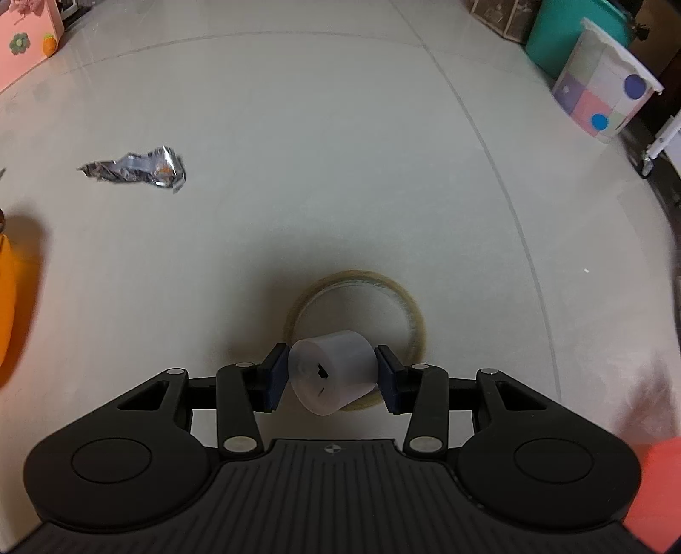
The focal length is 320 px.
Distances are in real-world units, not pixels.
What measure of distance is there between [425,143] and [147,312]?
27.5 centimetres

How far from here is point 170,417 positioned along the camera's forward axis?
6.6cm

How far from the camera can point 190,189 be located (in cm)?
22.0

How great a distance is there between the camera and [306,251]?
0.21m

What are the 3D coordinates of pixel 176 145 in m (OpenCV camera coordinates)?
(-0.140, -0.119, 0.235)

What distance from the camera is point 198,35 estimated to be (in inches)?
12.95

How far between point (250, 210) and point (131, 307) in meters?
0.11

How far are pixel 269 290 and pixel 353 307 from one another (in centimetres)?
5.5

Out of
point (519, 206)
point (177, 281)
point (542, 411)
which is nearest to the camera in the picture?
point (542, 411)

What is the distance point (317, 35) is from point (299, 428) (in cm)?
46.1

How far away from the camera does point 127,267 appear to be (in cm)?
19.1

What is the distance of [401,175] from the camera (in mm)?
252

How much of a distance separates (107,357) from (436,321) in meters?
0.23

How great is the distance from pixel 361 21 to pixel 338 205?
1.307 feet

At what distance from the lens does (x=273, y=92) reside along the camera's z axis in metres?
0.27

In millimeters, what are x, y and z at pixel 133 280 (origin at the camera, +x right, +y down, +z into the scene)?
(-142, -1, 189)

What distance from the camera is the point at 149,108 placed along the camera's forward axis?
9.77 inches

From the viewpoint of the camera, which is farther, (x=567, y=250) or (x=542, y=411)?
(x=567, y=250)

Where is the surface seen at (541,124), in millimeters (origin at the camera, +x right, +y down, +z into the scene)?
(292, -222, 338)

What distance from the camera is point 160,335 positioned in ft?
0.59

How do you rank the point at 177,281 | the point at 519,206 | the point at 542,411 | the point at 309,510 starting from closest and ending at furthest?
the point at 309,510 < the point at 542,411 < the point at 177,281 < the point at 519,206

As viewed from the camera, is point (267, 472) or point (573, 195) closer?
point (267, 472)

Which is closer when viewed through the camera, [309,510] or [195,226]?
[309,510]
